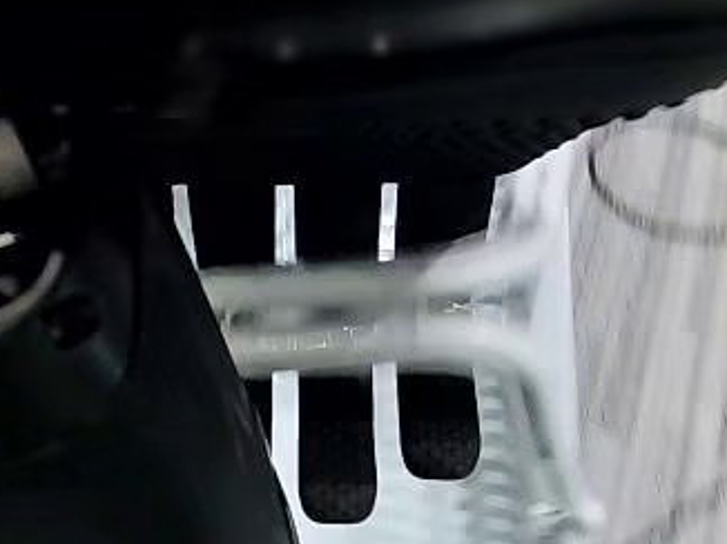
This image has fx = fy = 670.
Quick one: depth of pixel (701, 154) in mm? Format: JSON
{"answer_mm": 953}
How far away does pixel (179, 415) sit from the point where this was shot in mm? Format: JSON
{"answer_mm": 58}
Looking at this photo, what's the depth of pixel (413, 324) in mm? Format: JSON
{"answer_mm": 106}
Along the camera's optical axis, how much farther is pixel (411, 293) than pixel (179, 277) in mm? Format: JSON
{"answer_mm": 46}
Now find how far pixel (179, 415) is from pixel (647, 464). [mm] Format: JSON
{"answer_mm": 739}
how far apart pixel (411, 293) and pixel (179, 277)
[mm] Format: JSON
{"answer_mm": 52}
